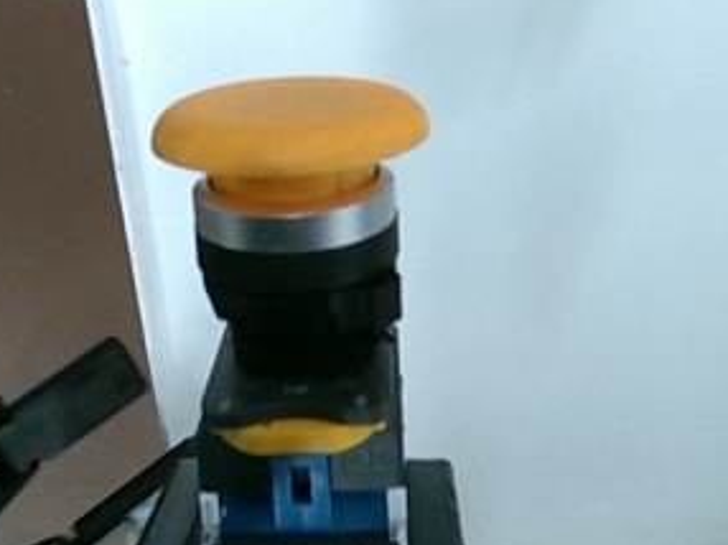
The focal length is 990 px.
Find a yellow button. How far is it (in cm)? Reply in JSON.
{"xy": [281, 143], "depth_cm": 13.0}
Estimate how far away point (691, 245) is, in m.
0.298
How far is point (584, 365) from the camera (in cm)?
31.7
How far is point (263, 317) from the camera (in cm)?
13.9
